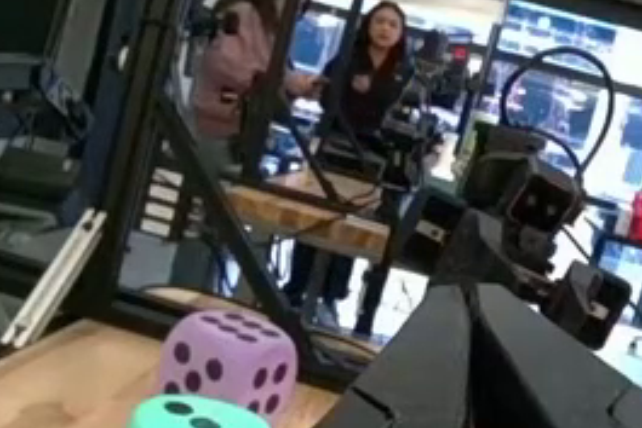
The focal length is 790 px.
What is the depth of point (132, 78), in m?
0.74
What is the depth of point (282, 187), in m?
1.95
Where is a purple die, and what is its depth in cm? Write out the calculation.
Position in the image: (231, 359)
Edges: (166, 344), (295, 378)
Size in pixels = sqrt((295 - 166)**2 + (378 - 344)**2) = 133 px
True size ~ 10.3 cm
Depth = focal length * true size / size in pixels = 790 * 10.3 / 133 = 61.2 cm
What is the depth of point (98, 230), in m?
0.76
